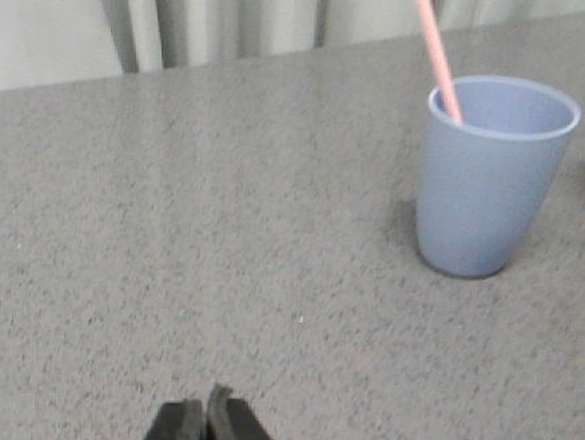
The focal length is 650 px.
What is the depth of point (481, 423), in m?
0.328
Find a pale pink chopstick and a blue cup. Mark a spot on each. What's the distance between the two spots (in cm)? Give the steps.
Pale pink chopstick: at (449, 94), depth ≈ 38.0 cm
Blue cup: at (490, 166), depth ≈ 35.1 cm
Gap in the image plane ≈ 4.8 cm
Depth gap = 38.0 − 35.1 = 2.9 cm
Distance = √(gap in the image plane² + depth gap²) = √(4.8² + 2.9²) = 5.6 cm
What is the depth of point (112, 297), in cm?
41.0
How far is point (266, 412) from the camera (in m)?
0.338
